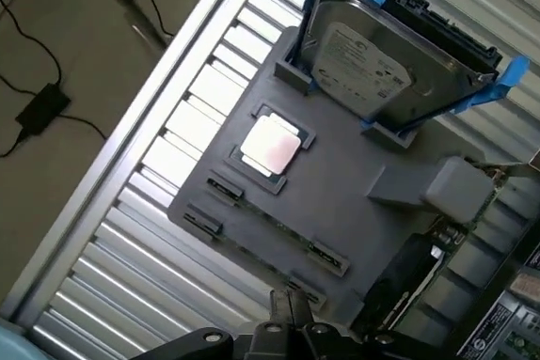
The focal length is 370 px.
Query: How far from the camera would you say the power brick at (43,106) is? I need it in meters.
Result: around 1.195 meters
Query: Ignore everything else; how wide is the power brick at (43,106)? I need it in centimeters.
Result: around 9.3 centimeters
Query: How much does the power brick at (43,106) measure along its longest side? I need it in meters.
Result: around 0.174 meters
